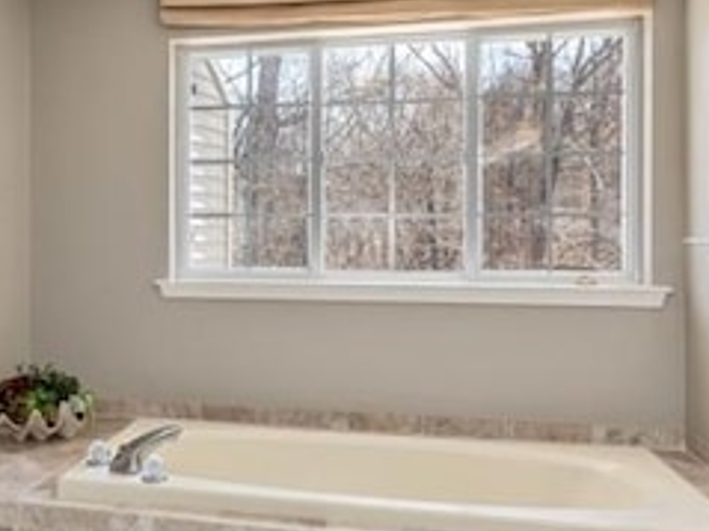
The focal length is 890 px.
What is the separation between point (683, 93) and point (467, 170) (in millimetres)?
763

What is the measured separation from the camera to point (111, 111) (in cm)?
367

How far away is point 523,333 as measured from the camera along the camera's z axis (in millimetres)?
3575

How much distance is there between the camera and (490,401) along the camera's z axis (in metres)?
3.58

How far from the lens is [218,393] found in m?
3.66

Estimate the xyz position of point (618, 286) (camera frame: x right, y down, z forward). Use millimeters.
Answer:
(899, 64, 3553)

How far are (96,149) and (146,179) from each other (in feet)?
0.87

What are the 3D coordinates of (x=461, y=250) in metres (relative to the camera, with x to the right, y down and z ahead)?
(0.38, -0.06, 3.67)

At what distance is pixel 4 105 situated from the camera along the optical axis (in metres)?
3.52

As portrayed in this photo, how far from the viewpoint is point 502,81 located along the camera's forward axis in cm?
364

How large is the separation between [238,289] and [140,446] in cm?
92

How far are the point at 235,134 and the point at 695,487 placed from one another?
79.7 inches

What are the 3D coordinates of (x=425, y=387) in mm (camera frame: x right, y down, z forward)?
(235, 455, 3595)

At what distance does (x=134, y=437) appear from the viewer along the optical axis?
310 centimetres

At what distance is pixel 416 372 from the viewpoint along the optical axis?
142 inches

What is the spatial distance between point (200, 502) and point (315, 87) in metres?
1.86

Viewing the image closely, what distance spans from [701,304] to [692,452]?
0.52 m

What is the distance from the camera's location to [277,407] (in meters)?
3.64
